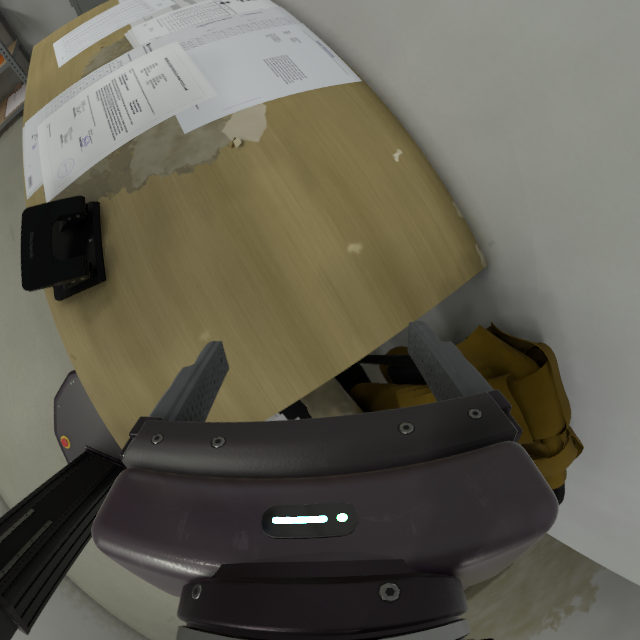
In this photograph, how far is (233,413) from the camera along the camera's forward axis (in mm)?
294

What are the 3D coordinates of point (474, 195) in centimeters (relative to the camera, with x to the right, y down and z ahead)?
(21.8, -17.6, 32.4)

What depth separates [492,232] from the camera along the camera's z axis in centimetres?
33.3

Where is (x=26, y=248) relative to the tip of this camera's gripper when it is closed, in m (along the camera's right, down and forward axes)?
(-0.321, -0.095, 0.013)

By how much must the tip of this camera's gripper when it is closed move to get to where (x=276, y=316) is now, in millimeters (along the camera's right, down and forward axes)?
(-46, -20, 143)

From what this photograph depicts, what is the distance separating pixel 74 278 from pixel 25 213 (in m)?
0.115

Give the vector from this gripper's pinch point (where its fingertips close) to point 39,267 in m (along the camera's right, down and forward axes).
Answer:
(-0.301, -0.072, 0.025)

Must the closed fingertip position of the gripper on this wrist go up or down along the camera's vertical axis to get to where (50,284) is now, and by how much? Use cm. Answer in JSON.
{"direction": "up", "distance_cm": 5.4}

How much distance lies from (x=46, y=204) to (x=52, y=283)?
0.101 meters

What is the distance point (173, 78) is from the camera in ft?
0.902

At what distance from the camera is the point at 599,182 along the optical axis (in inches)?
5.98

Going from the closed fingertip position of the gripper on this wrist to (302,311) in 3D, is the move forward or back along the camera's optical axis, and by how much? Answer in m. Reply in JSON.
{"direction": "forward", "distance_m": 0.149}

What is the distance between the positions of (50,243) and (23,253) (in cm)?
3.7

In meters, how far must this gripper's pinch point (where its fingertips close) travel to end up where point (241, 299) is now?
0.164

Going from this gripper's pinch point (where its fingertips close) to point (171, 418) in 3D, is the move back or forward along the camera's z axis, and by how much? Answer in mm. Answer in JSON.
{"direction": "back", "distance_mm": 68}

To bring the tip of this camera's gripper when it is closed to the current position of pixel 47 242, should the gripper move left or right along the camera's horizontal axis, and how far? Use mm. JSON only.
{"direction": "left", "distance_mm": 300}

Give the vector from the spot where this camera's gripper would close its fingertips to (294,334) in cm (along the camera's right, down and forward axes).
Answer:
(-2.6, 0.1, 14.7)

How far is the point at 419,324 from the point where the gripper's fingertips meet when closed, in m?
0.062

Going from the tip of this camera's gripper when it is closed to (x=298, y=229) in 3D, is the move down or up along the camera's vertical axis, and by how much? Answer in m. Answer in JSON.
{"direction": "up", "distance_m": 0.121}

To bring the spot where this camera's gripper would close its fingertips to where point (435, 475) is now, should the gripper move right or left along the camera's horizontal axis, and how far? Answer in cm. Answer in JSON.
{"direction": "right", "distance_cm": 2.8}
